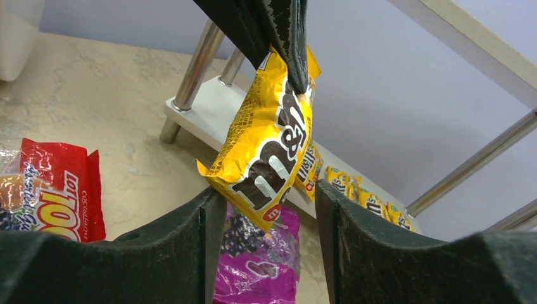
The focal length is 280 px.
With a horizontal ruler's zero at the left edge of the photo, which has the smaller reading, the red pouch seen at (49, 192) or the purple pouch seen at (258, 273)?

the red pouch

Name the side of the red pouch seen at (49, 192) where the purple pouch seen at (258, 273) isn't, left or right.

left

